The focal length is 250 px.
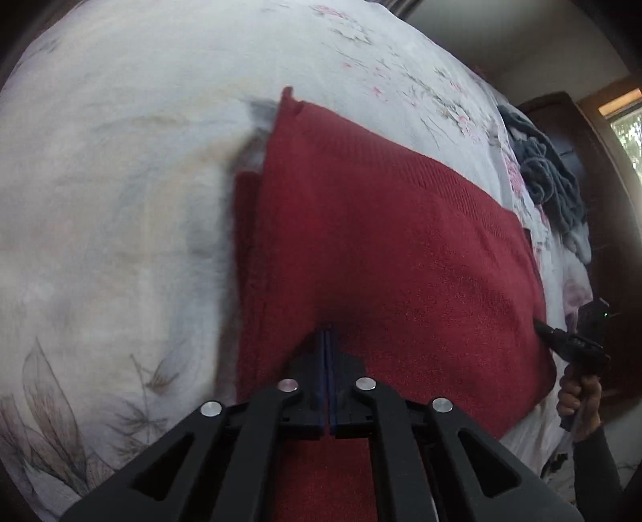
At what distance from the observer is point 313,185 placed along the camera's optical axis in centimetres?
14.7

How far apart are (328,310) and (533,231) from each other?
54.5cm

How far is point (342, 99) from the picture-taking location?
8.66 inches

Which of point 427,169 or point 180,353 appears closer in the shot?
point 180,353

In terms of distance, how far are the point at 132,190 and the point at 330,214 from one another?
115 millimetres

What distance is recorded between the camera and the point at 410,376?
135 millimetres

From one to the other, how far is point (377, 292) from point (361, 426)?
8.8 centimetres

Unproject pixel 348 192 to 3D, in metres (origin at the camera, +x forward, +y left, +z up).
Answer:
(0.158, -0.018, 0.054)

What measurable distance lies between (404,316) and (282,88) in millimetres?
217

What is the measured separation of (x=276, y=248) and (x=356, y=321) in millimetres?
58

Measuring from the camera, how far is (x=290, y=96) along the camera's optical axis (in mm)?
171

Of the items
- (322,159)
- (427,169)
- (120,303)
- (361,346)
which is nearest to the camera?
(120,303)

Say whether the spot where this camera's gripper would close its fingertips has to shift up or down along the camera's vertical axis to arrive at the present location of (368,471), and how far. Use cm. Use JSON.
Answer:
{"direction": "down", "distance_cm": 7.5}

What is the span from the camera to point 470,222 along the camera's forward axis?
0.727ft

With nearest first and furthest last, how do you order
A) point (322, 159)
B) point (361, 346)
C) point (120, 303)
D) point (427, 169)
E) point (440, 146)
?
1. point (120, 303)
2. point (361, 346)
3. point (322, 159)
4. point (427, 169)
5. point (440, 146)

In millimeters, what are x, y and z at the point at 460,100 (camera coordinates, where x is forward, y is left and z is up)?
(463, -371, 466)

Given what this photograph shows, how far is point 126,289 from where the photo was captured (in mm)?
82

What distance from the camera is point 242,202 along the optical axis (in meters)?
0.124

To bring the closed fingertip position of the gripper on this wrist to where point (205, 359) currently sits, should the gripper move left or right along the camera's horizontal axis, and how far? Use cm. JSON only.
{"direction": "left", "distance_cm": 4.9}

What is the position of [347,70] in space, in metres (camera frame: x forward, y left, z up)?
(0.260, -0.036, 0.287)

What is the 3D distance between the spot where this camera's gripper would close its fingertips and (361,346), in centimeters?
2.3

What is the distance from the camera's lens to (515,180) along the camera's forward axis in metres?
0.446

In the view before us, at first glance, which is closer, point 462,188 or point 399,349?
point 399,349

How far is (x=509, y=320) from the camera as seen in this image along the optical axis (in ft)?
0.665

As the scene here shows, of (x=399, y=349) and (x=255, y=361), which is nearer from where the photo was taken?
(x=255, y=361)

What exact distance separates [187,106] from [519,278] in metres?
0.405

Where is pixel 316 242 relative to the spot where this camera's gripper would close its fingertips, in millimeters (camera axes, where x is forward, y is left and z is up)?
(4, 3, 52)
